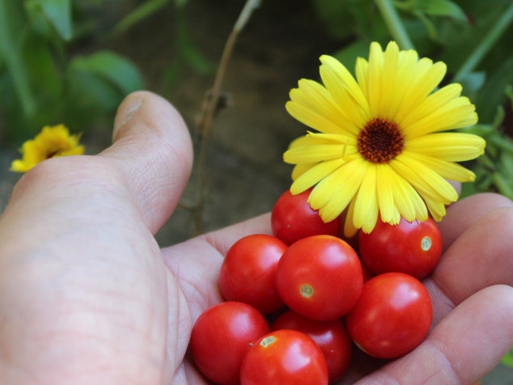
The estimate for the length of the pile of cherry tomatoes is 0.068 m.
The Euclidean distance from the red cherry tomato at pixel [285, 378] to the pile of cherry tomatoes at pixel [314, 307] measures 0.023 m.
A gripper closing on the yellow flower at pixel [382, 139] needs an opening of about 0.051 m.
